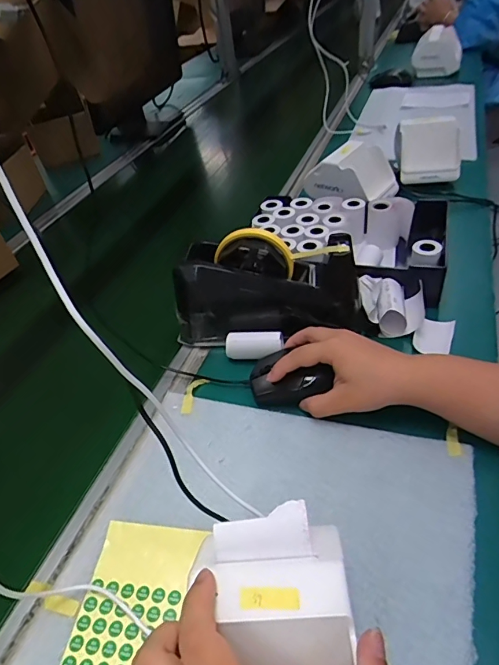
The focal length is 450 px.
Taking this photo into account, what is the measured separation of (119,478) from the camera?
15.95 inches

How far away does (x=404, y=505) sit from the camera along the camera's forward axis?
353 mm

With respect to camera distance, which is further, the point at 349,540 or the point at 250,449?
the point at 250,449

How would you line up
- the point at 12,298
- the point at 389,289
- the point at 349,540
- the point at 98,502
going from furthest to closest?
the point at 12,298, the point at 389,289, the point at 98,502, the point at 349,540

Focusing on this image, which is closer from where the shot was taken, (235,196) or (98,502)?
(98,502)

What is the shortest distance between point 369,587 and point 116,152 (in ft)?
3.760

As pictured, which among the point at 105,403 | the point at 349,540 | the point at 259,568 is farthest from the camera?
the point at 105,403

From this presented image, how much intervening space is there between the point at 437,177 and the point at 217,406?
1.702 feet

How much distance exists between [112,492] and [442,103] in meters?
1.007

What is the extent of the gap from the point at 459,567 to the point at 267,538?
0.508 ft

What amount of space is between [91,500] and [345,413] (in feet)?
0.793

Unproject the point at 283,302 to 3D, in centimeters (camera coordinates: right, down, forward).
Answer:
(3.7, -3.3, 48.5)

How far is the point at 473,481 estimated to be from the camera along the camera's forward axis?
35.5cm

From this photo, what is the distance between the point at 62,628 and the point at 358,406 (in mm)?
284

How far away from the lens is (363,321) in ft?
1.604

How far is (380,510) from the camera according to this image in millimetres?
353

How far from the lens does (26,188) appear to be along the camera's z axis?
955 millimetres

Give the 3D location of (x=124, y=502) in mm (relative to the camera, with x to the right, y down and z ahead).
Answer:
(-105, 144, 377)

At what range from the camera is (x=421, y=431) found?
1.288ft

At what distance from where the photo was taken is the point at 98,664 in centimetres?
30.0

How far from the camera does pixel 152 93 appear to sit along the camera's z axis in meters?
1.164

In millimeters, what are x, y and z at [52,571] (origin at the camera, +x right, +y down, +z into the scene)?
(-158, 191, 357)

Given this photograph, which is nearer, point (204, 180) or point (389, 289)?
point (389, 289)
